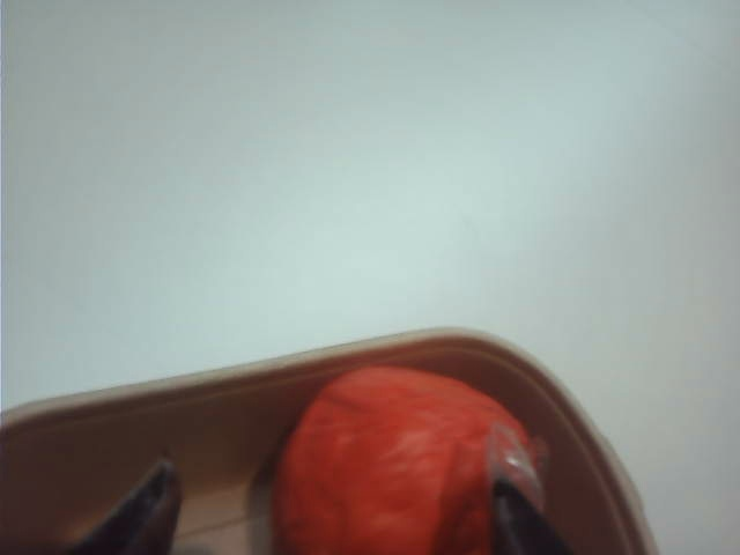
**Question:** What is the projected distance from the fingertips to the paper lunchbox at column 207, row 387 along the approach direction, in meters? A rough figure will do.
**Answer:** 0.05

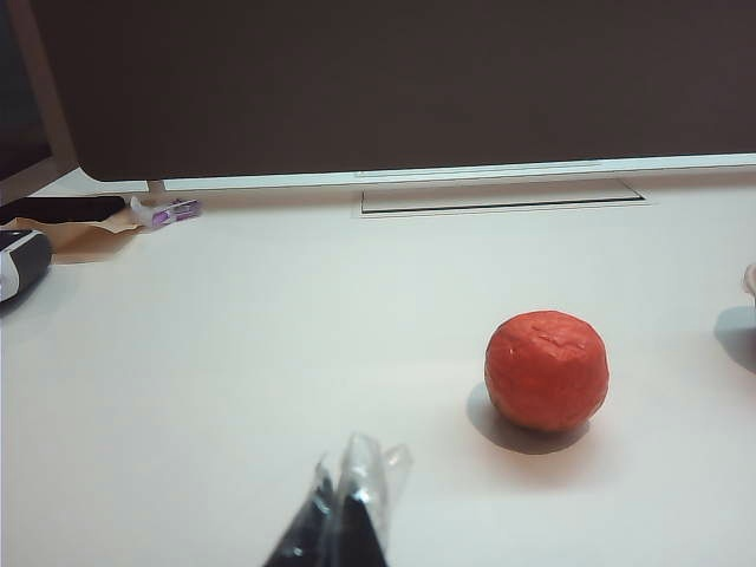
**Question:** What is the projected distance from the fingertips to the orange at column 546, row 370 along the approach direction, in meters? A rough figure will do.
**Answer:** 0.17

